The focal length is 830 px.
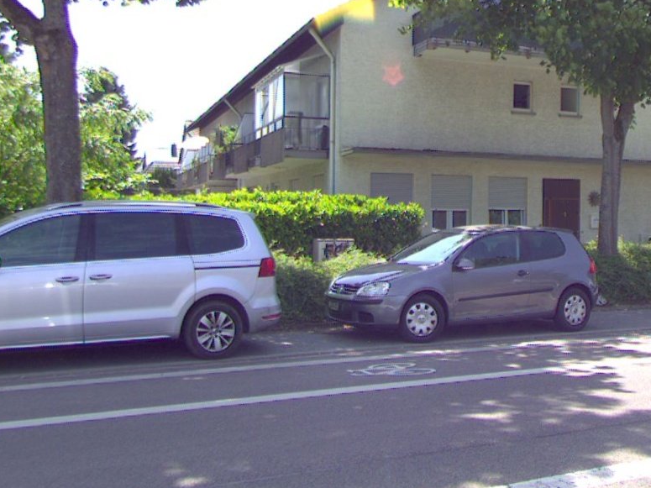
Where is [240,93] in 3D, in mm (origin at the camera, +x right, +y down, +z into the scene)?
(-3601, -6261, 36159)

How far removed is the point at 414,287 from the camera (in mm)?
10853

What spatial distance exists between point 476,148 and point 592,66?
759 cm

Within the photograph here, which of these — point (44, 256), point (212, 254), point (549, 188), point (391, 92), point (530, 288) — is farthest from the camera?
point (549, 188)

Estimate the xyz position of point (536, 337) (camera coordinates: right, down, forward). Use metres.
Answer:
(2.74, 1.16, 10.57)

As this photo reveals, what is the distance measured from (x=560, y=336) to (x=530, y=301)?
878mm

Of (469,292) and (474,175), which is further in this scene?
(474,175)

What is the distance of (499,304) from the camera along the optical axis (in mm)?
11243

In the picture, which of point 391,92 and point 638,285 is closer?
point 638,285

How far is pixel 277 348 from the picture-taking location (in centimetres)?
990

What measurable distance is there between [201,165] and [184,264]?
1145 inches

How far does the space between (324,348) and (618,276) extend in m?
7.55

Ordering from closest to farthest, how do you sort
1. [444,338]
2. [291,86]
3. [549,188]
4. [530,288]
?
[444,338], [530,288], [549,188], [291,86]

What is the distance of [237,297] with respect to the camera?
9.65 metres

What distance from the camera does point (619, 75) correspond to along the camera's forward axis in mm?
14787

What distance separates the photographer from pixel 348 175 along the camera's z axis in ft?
73.3

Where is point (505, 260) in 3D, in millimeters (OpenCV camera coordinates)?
(2510, 223, 11312)

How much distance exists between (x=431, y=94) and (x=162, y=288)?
49.6 feet

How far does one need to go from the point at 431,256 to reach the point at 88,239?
13.9 feet

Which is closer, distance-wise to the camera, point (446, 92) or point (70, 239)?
point (70, 239)

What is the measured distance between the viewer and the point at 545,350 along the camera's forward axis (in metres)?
9.33

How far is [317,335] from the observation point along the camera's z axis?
35.5 ft

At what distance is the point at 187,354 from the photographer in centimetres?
947
